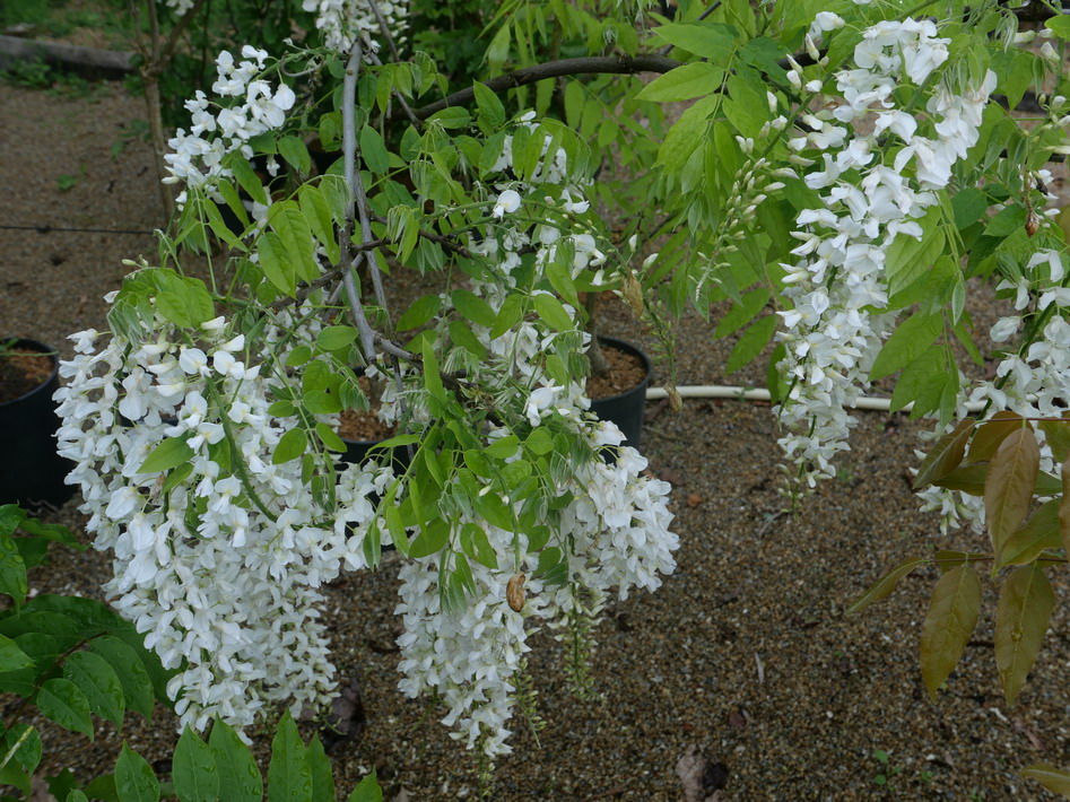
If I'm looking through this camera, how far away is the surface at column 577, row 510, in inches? about 37.4 inches
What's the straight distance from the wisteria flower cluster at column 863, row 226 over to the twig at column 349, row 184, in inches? about 14.6 inches
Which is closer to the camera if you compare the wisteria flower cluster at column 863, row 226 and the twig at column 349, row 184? the wisteria flower cluster
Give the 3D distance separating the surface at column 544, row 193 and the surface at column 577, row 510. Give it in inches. about 10.4 inches
